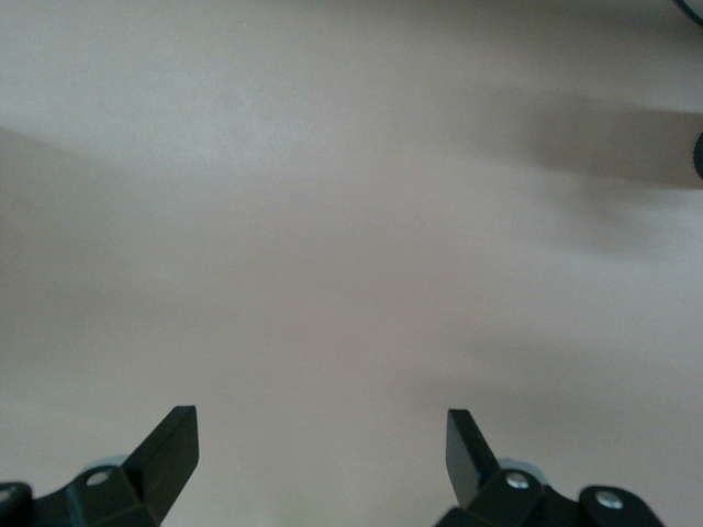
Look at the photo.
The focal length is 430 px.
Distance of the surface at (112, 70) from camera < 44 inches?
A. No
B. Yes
B
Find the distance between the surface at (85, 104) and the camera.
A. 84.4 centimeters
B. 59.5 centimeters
B
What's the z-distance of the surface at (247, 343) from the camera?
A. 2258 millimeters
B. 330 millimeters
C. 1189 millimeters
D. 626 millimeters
D
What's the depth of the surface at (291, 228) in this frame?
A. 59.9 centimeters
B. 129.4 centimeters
A
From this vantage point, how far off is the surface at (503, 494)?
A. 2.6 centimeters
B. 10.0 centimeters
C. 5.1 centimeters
B
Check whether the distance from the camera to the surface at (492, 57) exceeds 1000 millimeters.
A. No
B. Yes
A
